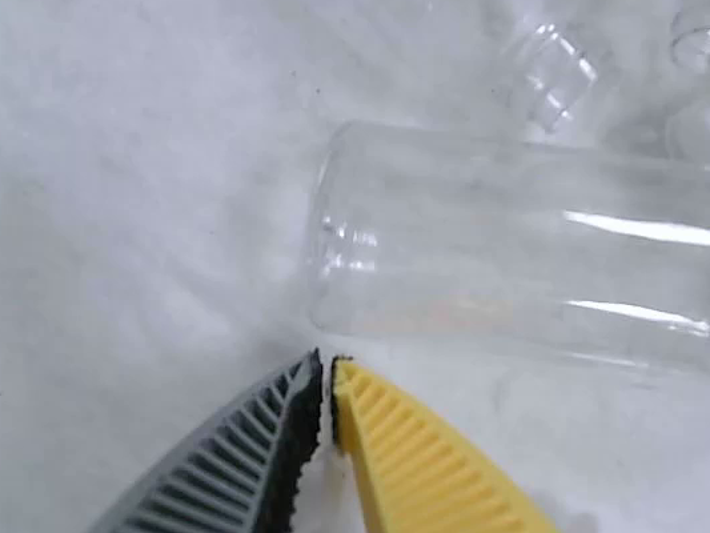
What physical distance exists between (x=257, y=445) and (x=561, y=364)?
7.1 centimetres

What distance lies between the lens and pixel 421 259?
0.457 feet

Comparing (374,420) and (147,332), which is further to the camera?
(147,332)

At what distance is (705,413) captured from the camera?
0.126 meters

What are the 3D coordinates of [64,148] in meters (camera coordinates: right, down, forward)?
(-0.079, -0.032, 0.166)

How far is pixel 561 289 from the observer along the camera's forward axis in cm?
13.2

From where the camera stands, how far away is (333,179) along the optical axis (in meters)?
0.148

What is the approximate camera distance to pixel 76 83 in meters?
0.169

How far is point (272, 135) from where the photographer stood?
0.508 ft

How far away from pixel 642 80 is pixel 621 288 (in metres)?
0.049

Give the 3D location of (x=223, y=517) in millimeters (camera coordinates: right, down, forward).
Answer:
(-19, 36, 87)

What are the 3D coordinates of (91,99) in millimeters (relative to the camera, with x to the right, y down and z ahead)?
(-72, -45, 167)

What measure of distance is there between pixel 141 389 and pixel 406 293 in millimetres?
71

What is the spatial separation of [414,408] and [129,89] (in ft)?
0.380

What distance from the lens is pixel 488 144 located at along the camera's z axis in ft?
0.470

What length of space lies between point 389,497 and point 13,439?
112 millimetres

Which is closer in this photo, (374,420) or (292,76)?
(374,420)

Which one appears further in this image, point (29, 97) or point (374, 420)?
point (29, 97)

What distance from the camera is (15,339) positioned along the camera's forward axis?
0.524 ft

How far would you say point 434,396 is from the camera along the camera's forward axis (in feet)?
0.457

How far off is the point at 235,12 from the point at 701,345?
0.458ft
